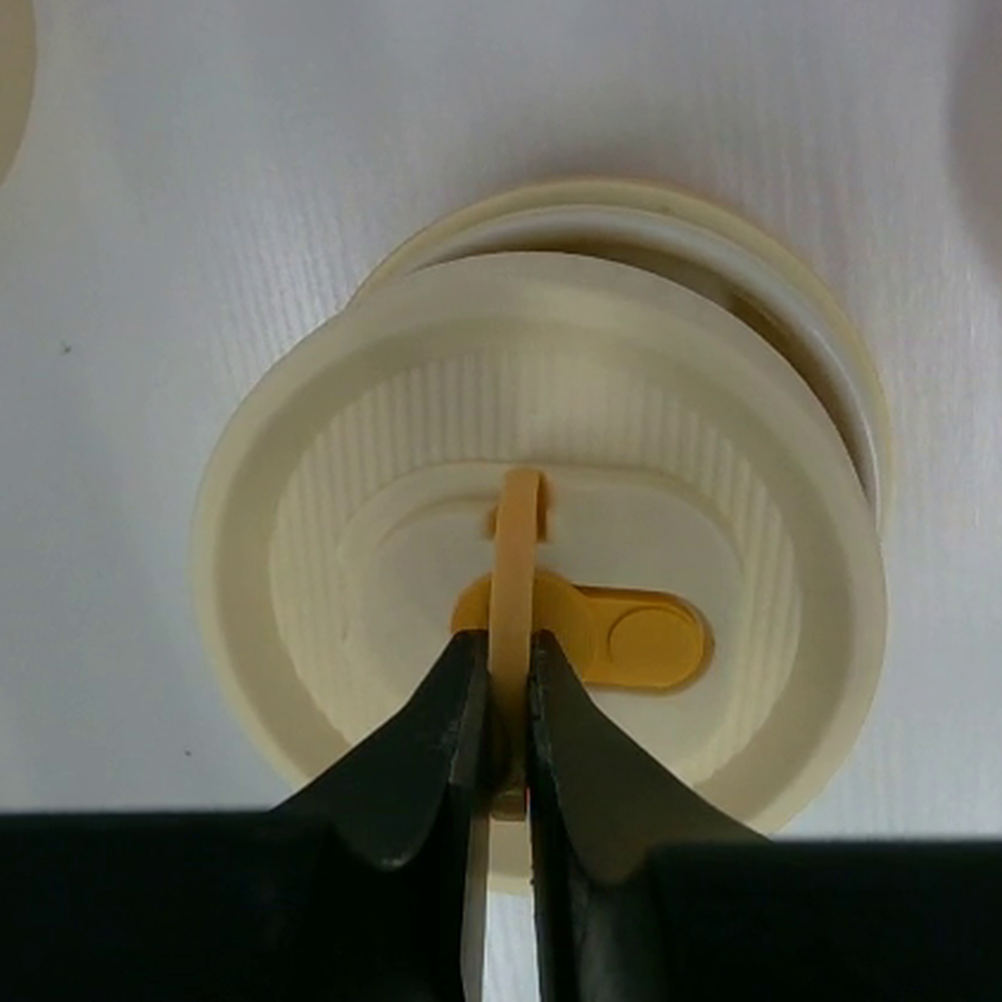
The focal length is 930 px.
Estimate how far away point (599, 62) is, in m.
0.190
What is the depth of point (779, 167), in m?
0.192
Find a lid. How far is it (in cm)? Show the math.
Location: (701, 476)
Edge pixels: (199, 494), (882, 564)
Span in the image = √((882 − 199)² + (564 − 494)²) = 687 px
Physical span ≈ 11.2 cm
Depth = focal length × physical span ÷ span in the image = 930 × 11.2 ÷ 687 = 15.2 cm
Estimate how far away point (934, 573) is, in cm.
22.2
